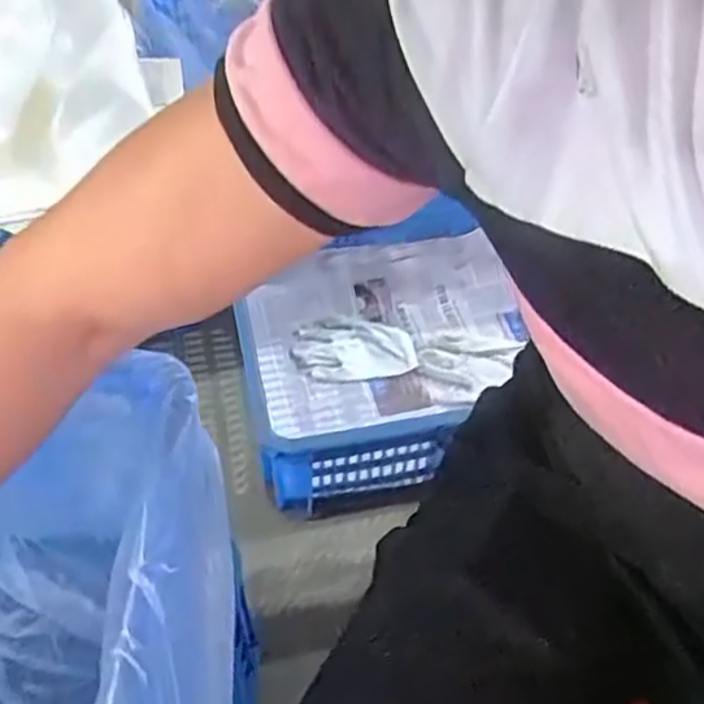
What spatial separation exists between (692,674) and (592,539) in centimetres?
9.0

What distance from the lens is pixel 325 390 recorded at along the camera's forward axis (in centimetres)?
107.2

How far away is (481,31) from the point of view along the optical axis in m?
0.23

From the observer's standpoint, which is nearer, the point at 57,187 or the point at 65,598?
the point at 65,598

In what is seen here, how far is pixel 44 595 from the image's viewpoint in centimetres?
60.4

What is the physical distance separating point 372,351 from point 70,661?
0.63m

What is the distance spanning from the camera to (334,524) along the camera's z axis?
959 mm

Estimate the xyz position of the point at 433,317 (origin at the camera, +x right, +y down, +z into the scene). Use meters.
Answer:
(0.126, -0.053, 1.168)

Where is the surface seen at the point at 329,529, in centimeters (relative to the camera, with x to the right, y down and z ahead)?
(-2.9, 22.4, 95.2)

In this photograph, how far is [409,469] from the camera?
940mm

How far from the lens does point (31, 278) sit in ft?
1.12

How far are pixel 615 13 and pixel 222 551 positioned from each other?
1.221 ft

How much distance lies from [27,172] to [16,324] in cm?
75.1

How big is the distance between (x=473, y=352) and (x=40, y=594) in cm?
68.1

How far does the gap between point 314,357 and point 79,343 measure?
73.4 cm

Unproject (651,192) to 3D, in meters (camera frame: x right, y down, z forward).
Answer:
(0.095, -0.050, 0.239)

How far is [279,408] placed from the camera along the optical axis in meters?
1.03

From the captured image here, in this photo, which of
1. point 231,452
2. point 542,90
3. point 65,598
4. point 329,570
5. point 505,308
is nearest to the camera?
point 542,90

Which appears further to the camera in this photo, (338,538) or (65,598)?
(338,538)

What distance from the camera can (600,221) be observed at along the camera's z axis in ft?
0.86

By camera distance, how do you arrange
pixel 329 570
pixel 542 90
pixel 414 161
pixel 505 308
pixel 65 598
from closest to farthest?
pixel 542 90 < pixel 414 161 < pixel 65 598 < pixel 329 570 < pixel 505 308

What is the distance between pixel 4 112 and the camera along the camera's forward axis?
918 mm
